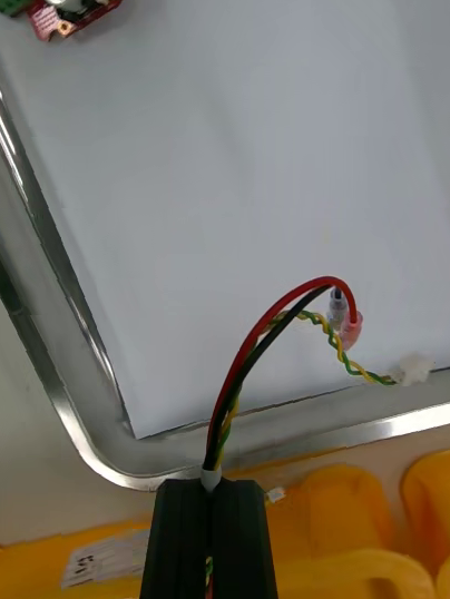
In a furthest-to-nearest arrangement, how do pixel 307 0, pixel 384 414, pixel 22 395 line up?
pixel 22 395, pixel 384 414, pixel 307 0

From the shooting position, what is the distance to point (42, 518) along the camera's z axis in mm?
289

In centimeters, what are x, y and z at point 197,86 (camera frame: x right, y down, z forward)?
(-1.3, -9.9, 19.8)

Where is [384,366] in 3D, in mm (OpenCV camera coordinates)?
(83, 35, 231)

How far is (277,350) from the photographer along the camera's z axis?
23.5cm

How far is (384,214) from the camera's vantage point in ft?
0.686

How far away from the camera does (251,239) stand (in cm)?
21.8

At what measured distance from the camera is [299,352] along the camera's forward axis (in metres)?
0.234

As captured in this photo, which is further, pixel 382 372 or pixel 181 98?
pixel 382 372

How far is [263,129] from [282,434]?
0.495 feet

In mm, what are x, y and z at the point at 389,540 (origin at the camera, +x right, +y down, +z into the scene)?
(87, 128, 241)

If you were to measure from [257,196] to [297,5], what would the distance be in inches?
3.31

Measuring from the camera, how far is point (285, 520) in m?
0.242

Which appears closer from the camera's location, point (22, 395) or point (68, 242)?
point (68, 242)

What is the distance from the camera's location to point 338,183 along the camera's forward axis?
20.7 centimetres

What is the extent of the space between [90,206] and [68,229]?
0.71 inches

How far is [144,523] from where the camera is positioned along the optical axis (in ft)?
0.928

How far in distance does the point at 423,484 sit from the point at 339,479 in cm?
4.5

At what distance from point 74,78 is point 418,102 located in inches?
6.26

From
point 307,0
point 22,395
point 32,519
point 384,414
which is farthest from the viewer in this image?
point 32,519

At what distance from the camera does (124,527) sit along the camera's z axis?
0.282m

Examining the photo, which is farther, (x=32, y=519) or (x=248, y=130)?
(x=32, y=519)

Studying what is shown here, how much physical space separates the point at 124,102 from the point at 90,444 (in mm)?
173
